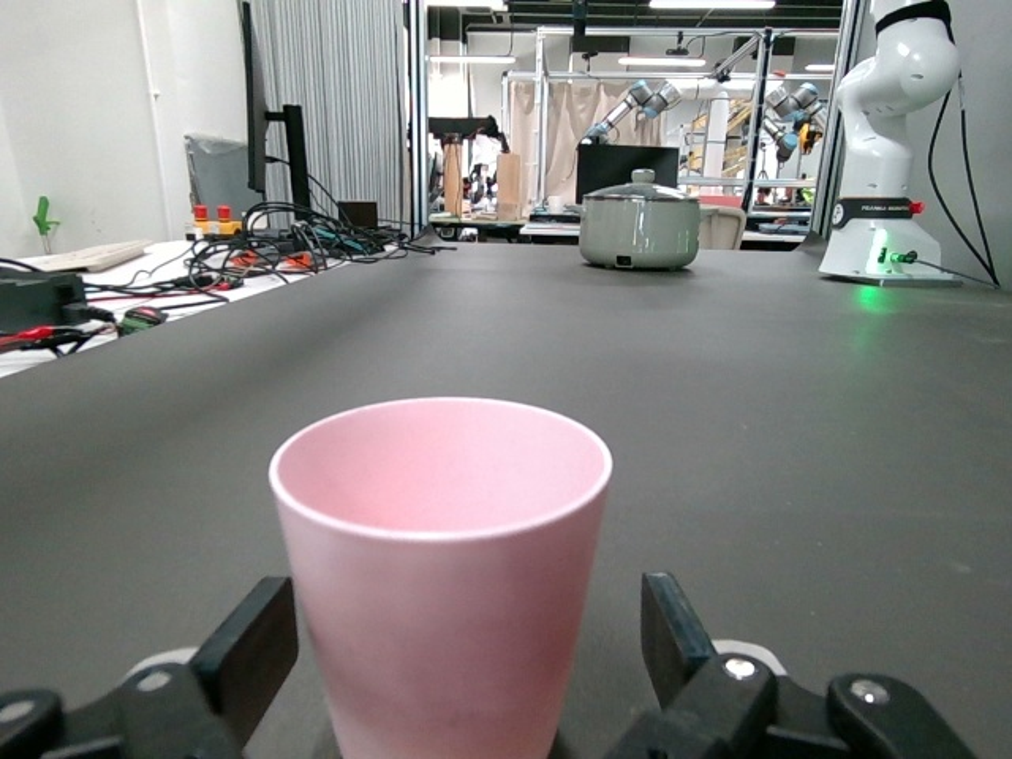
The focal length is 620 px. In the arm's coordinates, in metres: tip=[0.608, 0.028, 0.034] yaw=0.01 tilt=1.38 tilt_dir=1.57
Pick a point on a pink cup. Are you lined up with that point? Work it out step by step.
Pink cup: pixel (440, 517)
Spot straight below the gripper: (474, 698)
Gap right in the picture: about -0.009 m
Gap up in the picture: about 0.013 m
Picture right, in the arm's axes = (cos(yaw), sin(yaw)) = (cos(0.01), sin(0.01)) = (1.000, 0.010)
Picture up, in the arm's axes = (-sin(yaw), cos(yaw)) = (-0.010, 1.000)
Move = gap right * picture right + gap up * picture up = -0.009 * (1.000, 0.010) + 0.013 * (-0.010, 1.000) = (-0.009, 0.013) m
New position = tip + move = (0.608, 0.028) + (-0.009, 0.013) = (0.599, 0.041) m
Distance to move = sqrt((-0.009)^2 + 0.013^2) = 0.016 m
Lined up (within 0.02 m)? 0.016 < 0.02, so yes
